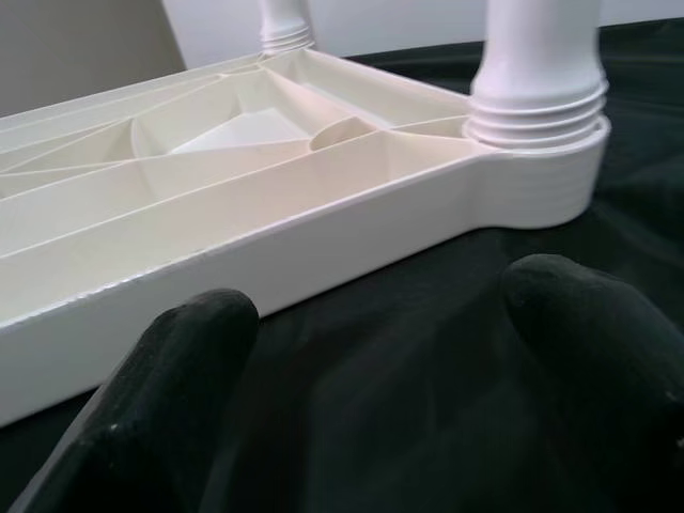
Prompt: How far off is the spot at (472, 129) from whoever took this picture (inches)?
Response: Roughly 6.7in.

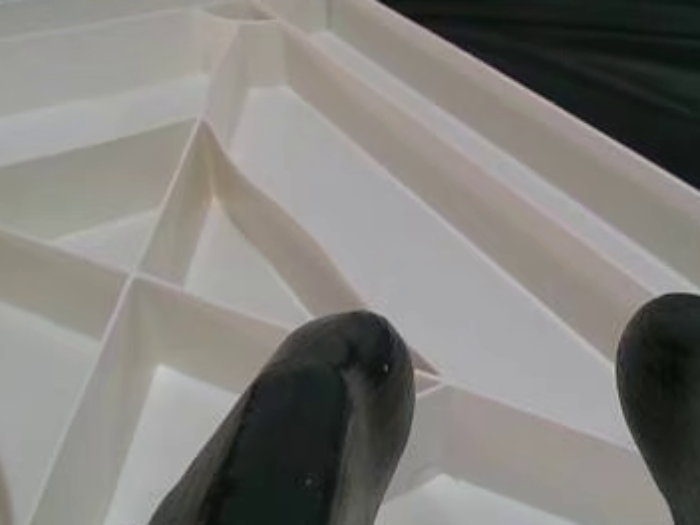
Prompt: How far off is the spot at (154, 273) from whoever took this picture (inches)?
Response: Roughly 9.6in.

